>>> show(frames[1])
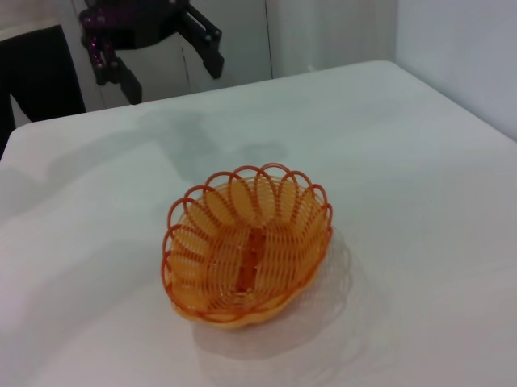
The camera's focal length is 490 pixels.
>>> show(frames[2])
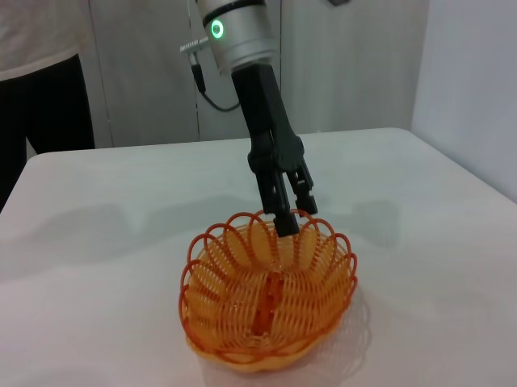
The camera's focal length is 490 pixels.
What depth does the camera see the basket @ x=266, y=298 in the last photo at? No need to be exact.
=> Looks like 41 centimetres.
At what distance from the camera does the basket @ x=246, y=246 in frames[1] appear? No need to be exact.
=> I'd say 44 centimetres.
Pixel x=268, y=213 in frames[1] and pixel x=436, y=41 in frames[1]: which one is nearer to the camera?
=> I'd say pixel x=268, y=213 in frames[1].
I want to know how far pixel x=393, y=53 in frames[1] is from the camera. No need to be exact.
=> Estimated at 87 centimetres.
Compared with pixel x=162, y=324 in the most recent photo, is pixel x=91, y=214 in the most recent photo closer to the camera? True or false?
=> False
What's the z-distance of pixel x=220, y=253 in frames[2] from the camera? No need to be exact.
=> The depth is 45 centimetres.
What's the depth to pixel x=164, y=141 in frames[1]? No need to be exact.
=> 66 centimetres from the camera.
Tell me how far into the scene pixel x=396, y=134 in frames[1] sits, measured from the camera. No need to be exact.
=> It's 63 centimetres away.
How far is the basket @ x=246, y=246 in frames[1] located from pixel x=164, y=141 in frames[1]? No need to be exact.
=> Best guess: 28 centimetres.
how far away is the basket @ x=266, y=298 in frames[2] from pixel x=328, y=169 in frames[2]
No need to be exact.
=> Around 33 centimetres.
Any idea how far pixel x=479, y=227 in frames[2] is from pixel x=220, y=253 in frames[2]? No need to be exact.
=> Close to 32 centimetres.
